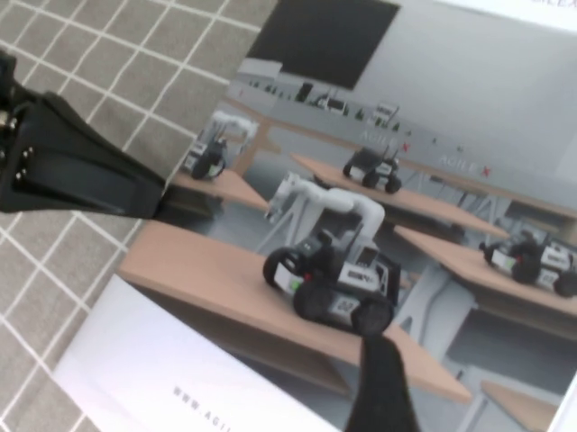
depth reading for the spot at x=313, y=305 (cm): 23
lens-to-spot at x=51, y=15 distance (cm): 46
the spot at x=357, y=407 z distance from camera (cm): 9
